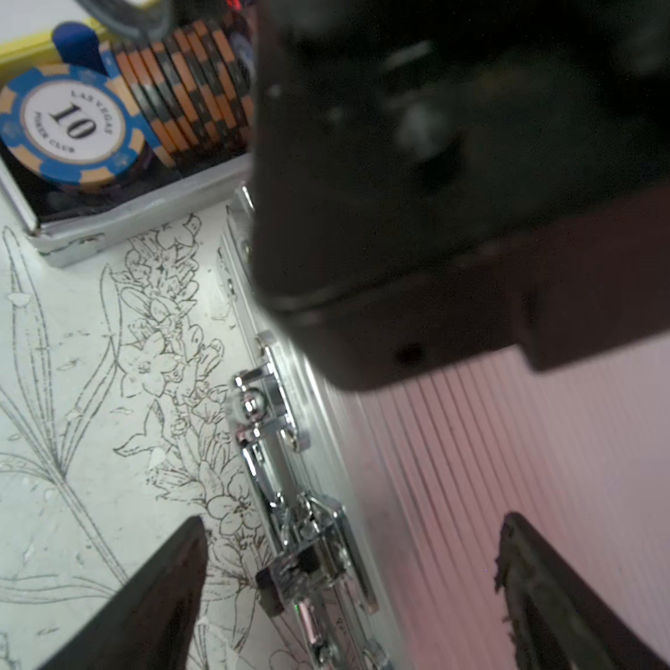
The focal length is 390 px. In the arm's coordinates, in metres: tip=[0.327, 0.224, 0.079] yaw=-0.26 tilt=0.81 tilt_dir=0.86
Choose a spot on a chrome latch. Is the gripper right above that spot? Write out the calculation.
Chrome latch: at (308, 547)
Spot straight below the gripper: (335, 526)
Error right in the image ≈ -0.005 m
Error up in the image ≈ -0.006 m
Image right, in the arm's axes = (cos(yaw), sin(yaw)) = (cos(-0.26), sin(-0.26)) = (0.966, -0.257)
Image up, in the arm's axes = (-sin(yaw), cos(yaw)) = (0.257, 0.966)
Move = error right × image right + error up × image up = -0.005 × (0.966, -0.257) + (-0.006) × (0.257, 0.966) = (-0.006, -0.005) m
New position = tip + move = (0.327, 0.224) + (-0.006, -0.005) = (0.321, 0.219) m
Distance to move = √((-0.006)² + (-0.005)²) = 0.008 m
Lined up (within 0.02 m)? 0.008 < 0.02, so yes
